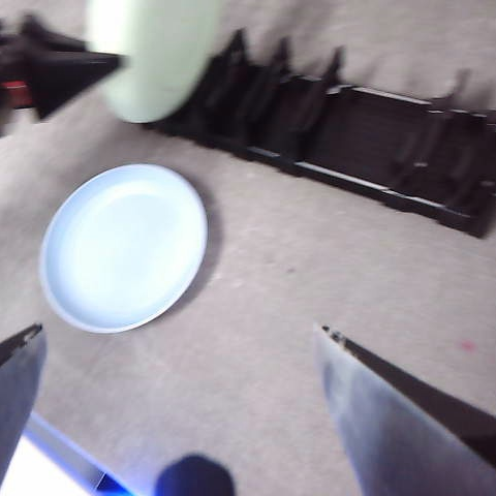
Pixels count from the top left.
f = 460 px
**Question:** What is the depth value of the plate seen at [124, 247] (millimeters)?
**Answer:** 532 mm

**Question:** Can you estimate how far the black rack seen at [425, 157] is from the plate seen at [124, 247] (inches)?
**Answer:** 12.7 in

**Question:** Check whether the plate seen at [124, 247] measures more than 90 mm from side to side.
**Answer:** Yes

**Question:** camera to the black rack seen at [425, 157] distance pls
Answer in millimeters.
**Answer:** 449 mm

